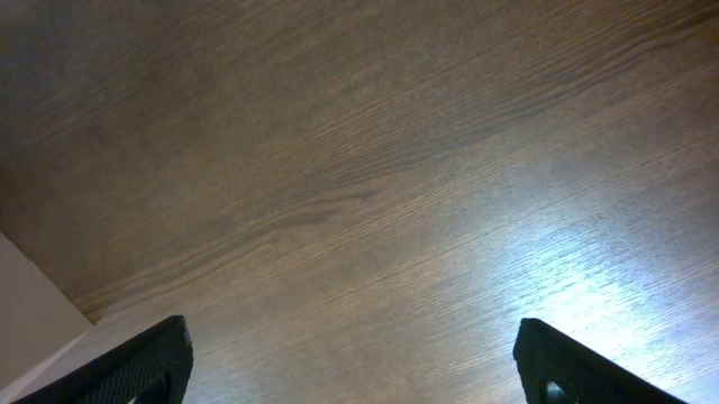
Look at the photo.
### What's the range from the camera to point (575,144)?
The depth is 30.6 cm.

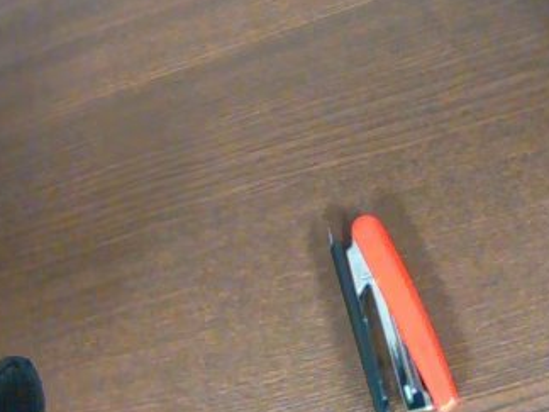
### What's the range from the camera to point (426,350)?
The depth is 26.2 cm.

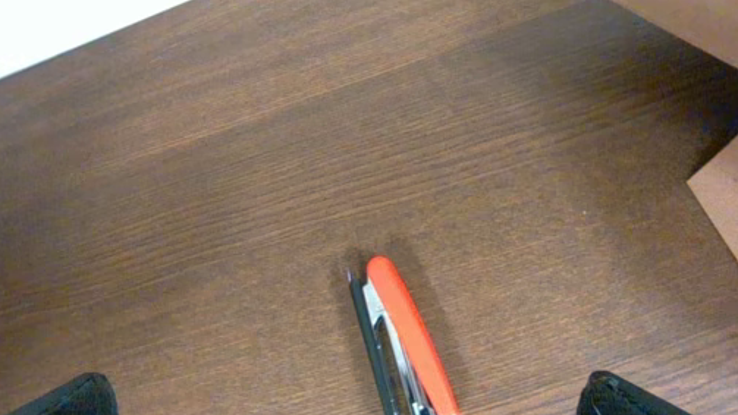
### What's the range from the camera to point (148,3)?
The depth is 42.7 cm.

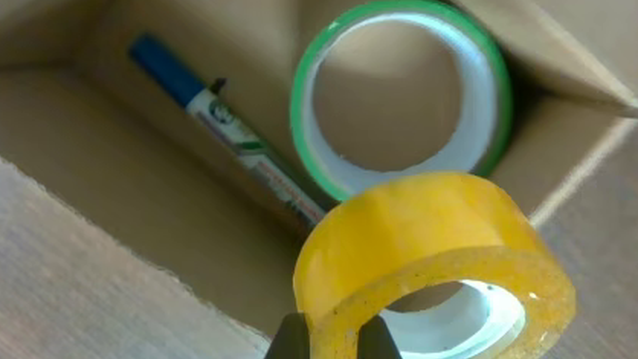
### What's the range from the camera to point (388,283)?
The depth is 8.6 cm.

